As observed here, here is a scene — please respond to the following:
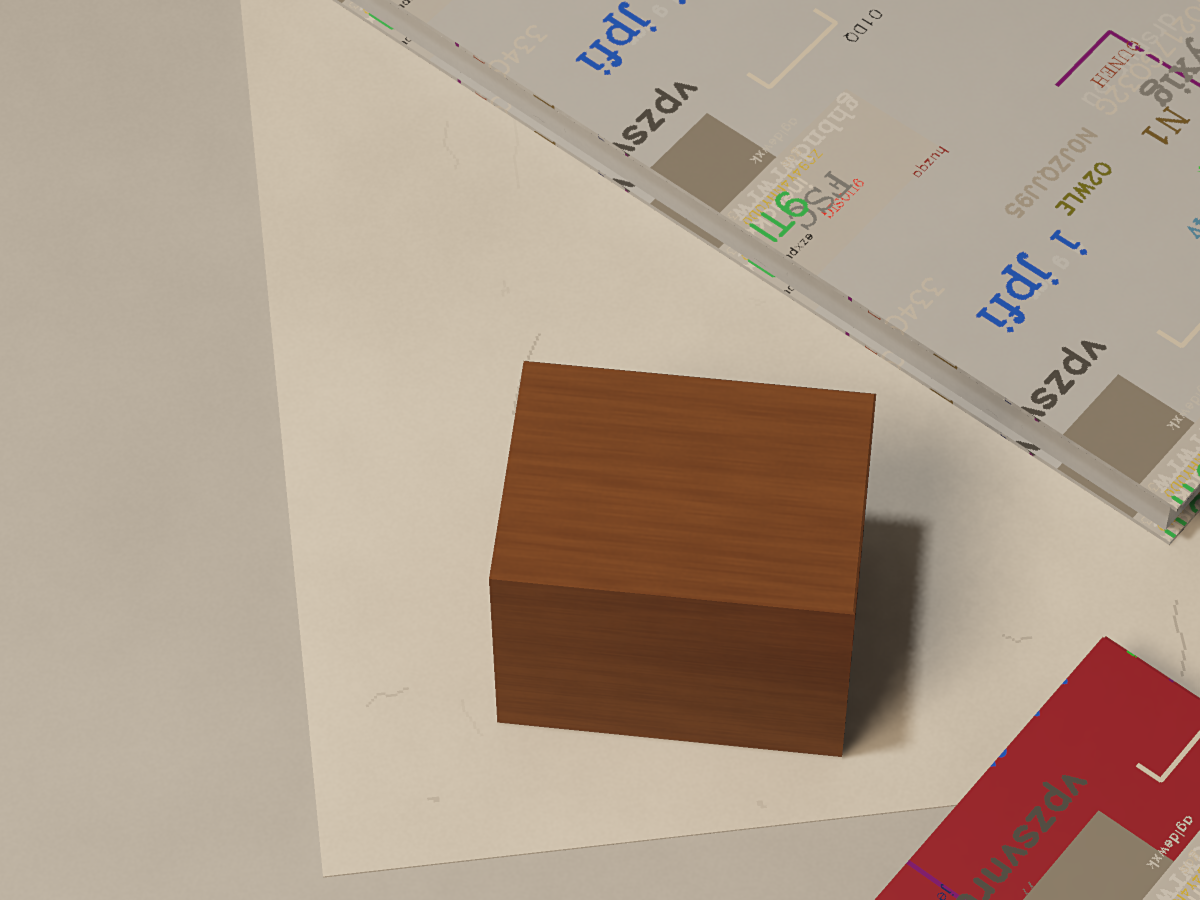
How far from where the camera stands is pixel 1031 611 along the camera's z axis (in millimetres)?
647

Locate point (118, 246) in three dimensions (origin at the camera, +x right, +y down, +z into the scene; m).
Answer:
(-0.086, -0.036, 0.692)

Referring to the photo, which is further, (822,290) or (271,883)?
(822,290)

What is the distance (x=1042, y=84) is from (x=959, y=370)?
0.07 meters

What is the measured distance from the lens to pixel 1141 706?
0.62 meters

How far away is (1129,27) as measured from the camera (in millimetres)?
703

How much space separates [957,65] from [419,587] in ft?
0.46

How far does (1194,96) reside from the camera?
0.69m

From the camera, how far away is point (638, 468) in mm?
610

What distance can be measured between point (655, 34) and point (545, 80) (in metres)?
0.02

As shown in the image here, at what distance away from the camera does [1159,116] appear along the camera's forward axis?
692 mm

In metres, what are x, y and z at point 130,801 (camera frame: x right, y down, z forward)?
(-0.076, 0.057, 0.629)

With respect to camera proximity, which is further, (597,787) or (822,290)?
(822,290)

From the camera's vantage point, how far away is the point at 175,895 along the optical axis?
2.032ft

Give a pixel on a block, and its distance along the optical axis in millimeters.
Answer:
[680,557], 600 millimeters

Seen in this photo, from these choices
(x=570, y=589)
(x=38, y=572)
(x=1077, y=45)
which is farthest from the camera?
(x=1077, y=45)

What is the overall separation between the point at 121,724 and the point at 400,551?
56 mm

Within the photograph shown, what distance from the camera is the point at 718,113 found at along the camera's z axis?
0.69 m
